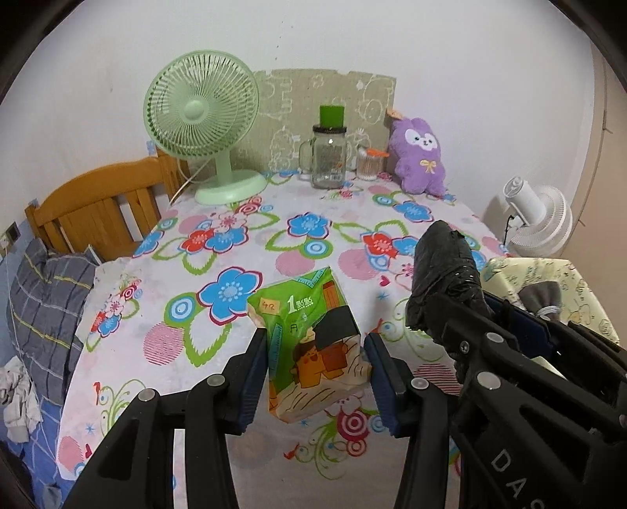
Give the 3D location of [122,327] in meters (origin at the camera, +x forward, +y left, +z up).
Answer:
(0.236, 0.254, -0.070)

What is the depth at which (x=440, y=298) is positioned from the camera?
103 millimetres

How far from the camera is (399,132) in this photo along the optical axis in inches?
19.59

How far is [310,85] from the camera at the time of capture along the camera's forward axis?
0.46 m

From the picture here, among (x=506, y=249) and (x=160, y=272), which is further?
(x=506, y=249)

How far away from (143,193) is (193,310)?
0.55m

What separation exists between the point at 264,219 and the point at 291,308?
0.33 meters

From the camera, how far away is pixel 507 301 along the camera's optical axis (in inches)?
3.76

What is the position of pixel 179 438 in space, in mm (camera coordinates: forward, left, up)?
(155, 125, -150)

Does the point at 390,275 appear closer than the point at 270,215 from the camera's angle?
Yes

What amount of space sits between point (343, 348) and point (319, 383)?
1.9 centimetres

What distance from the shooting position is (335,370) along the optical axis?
0.10 meters

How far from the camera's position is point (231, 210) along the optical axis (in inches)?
17.65

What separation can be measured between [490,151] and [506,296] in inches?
28.57

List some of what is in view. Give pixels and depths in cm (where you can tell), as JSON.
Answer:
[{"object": "green desk fan", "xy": [204, 125], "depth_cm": 32.0}, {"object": "cotton swab cup", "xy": [368, 165], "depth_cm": 54.0}, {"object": "green lid", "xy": [332, 117], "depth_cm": 41.7}, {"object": "green tissue pack", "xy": [313, 345], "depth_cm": 11.1}, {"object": "flowered tablecloth", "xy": [212, 339], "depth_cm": 23.7}, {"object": "grey pillow", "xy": [47, 305]}]

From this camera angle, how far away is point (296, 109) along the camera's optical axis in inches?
19.86

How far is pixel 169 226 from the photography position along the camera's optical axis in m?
0.41
